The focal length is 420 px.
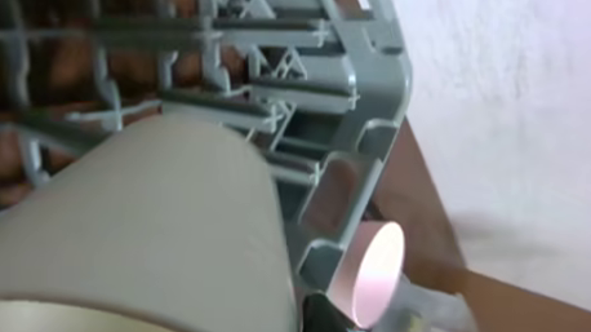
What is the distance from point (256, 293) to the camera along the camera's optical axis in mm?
73

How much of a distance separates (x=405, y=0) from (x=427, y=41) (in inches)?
2.18

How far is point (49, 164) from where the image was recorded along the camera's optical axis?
0.196 metres

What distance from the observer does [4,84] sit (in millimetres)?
176

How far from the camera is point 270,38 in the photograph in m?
0.221

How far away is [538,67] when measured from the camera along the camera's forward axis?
0.396m

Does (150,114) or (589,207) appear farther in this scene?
(589,207)

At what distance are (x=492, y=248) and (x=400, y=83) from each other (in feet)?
2.348

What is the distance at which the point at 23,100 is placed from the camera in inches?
7.07

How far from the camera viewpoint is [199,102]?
240mm

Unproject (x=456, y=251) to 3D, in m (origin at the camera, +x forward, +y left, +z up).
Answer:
(0.955, -0.365, -0.194)

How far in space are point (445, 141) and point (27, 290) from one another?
58.0cm

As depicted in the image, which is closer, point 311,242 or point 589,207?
point 311,242

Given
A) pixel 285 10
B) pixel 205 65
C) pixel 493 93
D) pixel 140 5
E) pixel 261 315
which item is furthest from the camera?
pixel 493 93

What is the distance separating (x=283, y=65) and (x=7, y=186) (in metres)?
0.194

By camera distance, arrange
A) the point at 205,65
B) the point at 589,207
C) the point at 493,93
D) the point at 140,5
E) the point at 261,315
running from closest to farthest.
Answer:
1. the point at 261,315
2. the point at 140,5
3. the point at 205,65
4. the point at 493,93
5. the point at 589,207

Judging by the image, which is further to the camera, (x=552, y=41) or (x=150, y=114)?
(x=552, y=41)

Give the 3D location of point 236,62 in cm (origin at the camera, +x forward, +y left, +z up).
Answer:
(28.5, 4.0, 7.0)

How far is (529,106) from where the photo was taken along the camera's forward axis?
0.448 metres

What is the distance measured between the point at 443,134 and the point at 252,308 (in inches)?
21.49

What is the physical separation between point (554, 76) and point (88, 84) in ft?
1.308

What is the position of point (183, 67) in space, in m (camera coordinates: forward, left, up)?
(0.246, 0.066, 0.058)

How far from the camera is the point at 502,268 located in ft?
3.172
